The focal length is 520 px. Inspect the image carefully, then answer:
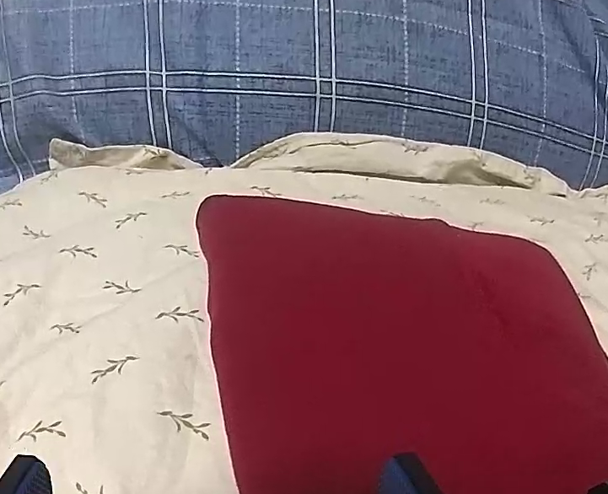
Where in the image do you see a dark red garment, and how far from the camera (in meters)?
(411,405), 0.193 meters

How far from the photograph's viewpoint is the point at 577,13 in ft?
1.666

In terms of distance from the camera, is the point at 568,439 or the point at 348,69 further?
the point at 348,69

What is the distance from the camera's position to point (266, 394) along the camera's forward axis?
7.65 inches

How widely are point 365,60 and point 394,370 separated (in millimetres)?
344

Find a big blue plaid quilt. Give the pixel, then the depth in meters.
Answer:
(259, 25), 0.444 meters

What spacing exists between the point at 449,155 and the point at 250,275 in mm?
307

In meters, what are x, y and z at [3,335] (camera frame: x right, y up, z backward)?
(-0.167, -0.047, -0.252)

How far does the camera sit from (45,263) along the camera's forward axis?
31.0cm

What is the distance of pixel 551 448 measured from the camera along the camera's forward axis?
17.6 cm

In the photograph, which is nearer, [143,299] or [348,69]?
[143,299]

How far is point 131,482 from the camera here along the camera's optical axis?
18.1cm

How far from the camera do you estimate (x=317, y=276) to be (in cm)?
25.4

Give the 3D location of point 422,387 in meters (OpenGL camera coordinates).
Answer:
(0.049, -0.055, -0.201)

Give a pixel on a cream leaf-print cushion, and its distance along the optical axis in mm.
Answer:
(40,354), 243 mm

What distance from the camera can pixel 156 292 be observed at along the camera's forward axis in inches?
11.62

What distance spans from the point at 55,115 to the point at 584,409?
0.455 meters

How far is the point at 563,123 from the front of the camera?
0.540 metres

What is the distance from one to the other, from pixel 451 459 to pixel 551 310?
0.366ft
